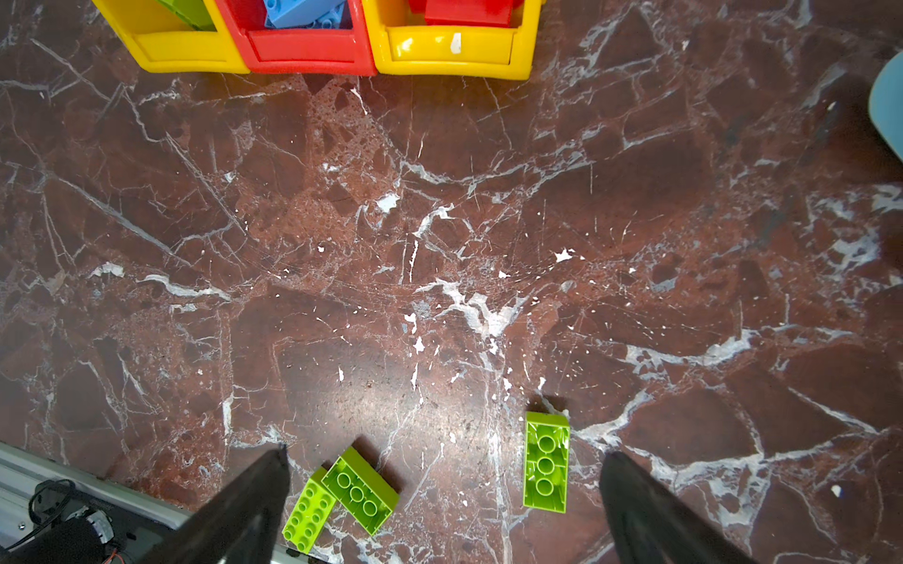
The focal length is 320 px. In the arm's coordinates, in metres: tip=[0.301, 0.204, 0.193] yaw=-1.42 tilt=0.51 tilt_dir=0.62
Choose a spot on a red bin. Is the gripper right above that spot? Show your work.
Red bin: pixel (334, 51)
Going straight down, the gripper lands at: (488, 342)
Offset right in the image ≈ -0.117 m
Offset up in the image ≈ 0.220 m
Image right, in the arm's axes = (cos(yaw), sin(yaw)) = (cos(-1.42), sin(-1.42)) = (0.150, -0.989)
Image up, in the arm's axes = (-sin(yaw), cos(yaw)) = (0.989, 0.150)
Move = offset right * image right + offset up * image up = -0.117 * (0.150, -0.989) + 0.220 * (0.989, 0.150) = (0.200, 0.149) m
New position = tip + move = (0.301, 0.204) + (0.200, 0.149) = (0.501, 0.353) m
Distance to move = sqrt(0.200^2 + 0.149^2) = 0.249 m
Lined up (within 0.02 m)? 0.249 >= 0.02, so no
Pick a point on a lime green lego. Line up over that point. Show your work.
Lime green lego: pixel (547, 449)
Going straight down, the gripper lands at: (488, 342)
Offset right in the image ≈ 0.048 m
Offset up in the image ≈ -0.073 m
Image right, in the arm's axes = (cos(yaw), sin(yaw)) = (cos(-1.42), sin(-1.42)) = (0.150, -0.989)
Image up, in the arm's axes = (-sin(yaw), cos(yaw)) = (0.989, 0.150)
Move = offset right * image right + offset up * image up = 0.048 * (0.150, -0.989) + (-0.073) * (0.989, 0.150) = (-0.065, -0.058) m
New position = tip + move = (0.301, 0.204) + (-0.065, -0.058) = (0.236, 0.146) m
Distance to move = sqrt((-0.065)^2 + (-0.058)^2) = 0.087 m
Lined up before the move (within 0.02 m)? 0.087 >= 0.02, so no
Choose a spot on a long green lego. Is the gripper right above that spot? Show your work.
Long green lego: pixel (315, 504)
Going straight down, the gripper lands at: (488, 342)
Offset right in the image ≈ -0.156 m
Offset up in the image ≈ -0.144 m
Image right, in the arm's axes = (cos(yaw), sin(yaw)) = (cos(-1.42), sin(-1.42)) = (0.150, -0.989)
Image up, in the arm's axes = (-sin(yaw), cos(yaw)) = (0.989, 0.150)
Move = offset right * image right + offset up * image up = -0.156 * (0.150, -0.989) + (-0.144) * (0.989, 0.150) = (-0.166, 0.133) m
New position = tip + move = (0.301, 0.204) + (-0.166, 0.133) = (0.135, 0.337) m
Distance to move = sqrt((-0.166)^2 + 0.133^2) = 0.213 m
Lined up (within 0.02 m)? 0.213 >= 0.02, so no
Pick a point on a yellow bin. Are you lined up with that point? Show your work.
Yellow bin: pixel (415, 48)
Going straight down, the gripper lands at: (488, 342)
Offset right in the image ≈ -0.050 m
Offset up in the image ≈ 0.211 m
Image right, in the arm's axes = (cos(yaw), sin(yaw)) = (cos(-1.42), sin(-1.42)) = (0.150, -0.989)
Image up, in the arm's axes = (-sin(yaw), cos(yaw)) = (0.989, 0.150)
Move = offset right * image right + offset up * image up = -0.050 * (0.150, -0.989) + 0.211 * (0.989, 0.150) = (0.201, 0.081) m
New position = tip + move = (0.301, 0.204) + (0.201, 0.081) = (0.502, 0.285) m
Distance to move = sqrt(0.201^2 + 0.081^2) = 0.217 m
Lined up (within 0.02 m)? 0.217 >= 0.02, so no
